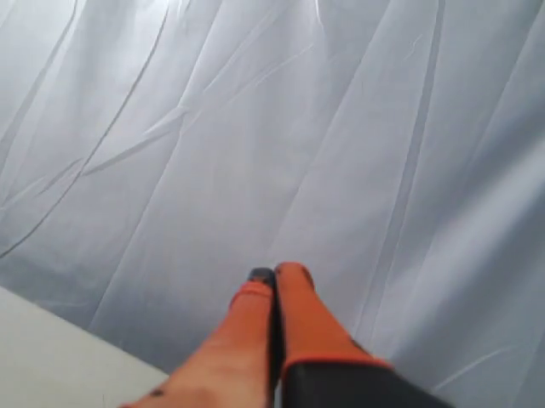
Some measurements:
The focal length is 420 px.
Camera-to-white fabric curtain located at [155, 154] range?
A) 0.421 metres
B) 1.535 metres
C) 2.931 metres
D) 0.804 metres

D) 0.804 metres

